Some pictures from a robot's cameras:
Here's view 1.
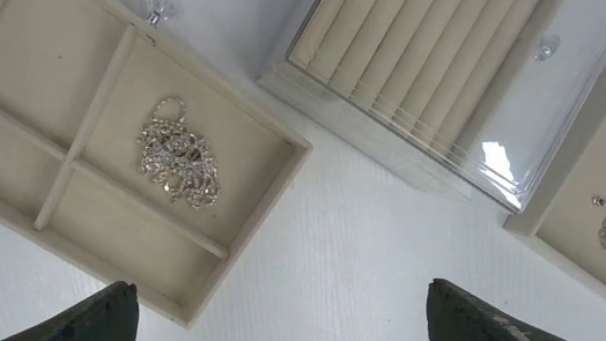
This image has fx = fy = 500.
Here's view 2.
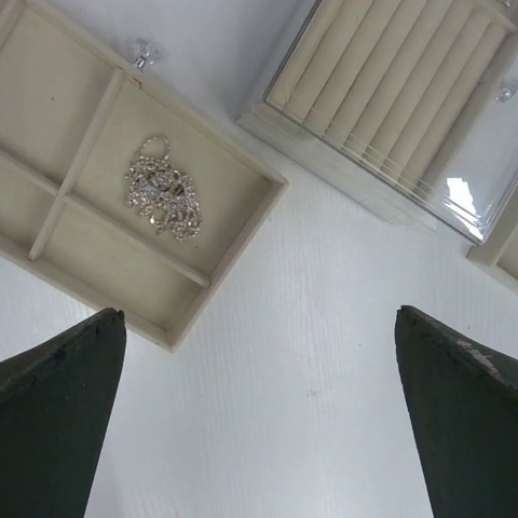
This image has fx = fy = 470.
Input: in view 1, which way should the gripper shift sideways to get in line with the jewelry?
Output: left
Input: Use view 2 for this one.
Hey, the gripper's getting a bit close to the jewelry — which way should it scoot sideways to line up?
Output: left
